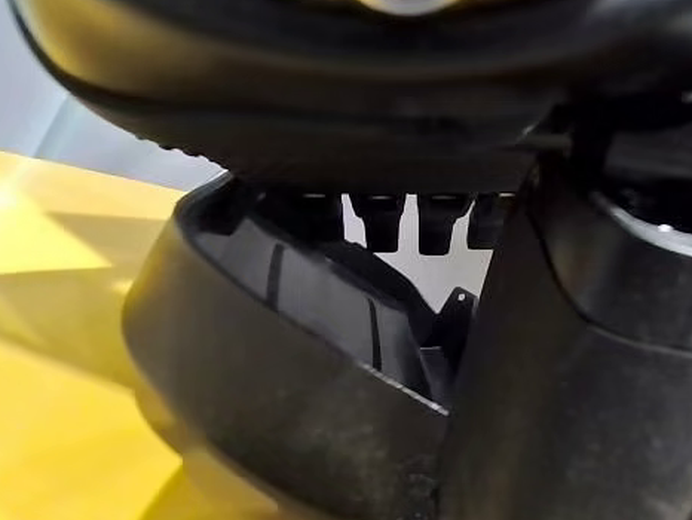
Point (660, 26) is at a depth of 39 mm.
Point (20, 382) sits 102 mm from the camera.
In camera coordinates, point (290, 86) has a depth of 50 mm.
